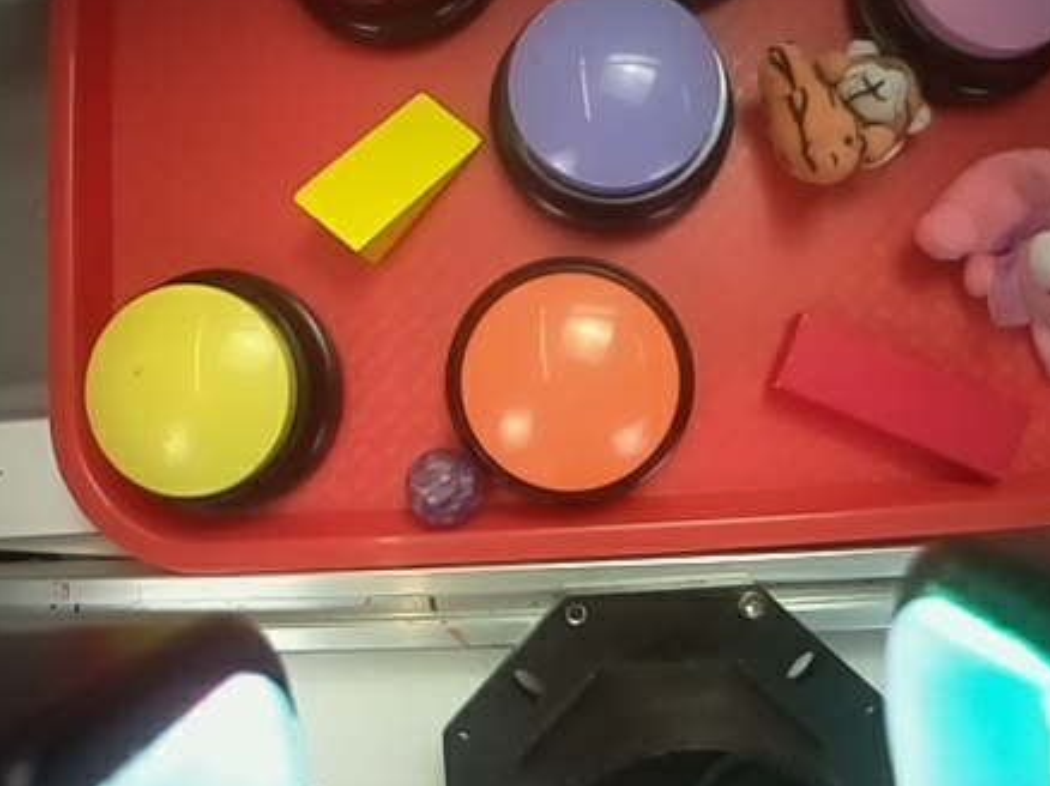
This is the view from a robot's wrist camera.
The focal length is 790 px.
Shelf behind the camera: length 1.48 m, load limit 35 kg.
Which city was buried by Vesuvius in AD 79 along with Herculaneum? Pompeii
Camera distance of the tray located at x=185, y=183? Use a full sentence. In this image, the depth of the tray located at x=185, y=183 is roughly 0.290 m.
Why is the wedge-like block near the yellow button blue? That block is actually yellow, not blue.
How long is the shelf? The shelf is 1.48 m long.
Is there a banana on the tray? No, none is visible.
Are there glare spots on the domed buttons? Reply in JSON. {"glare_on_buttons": true}
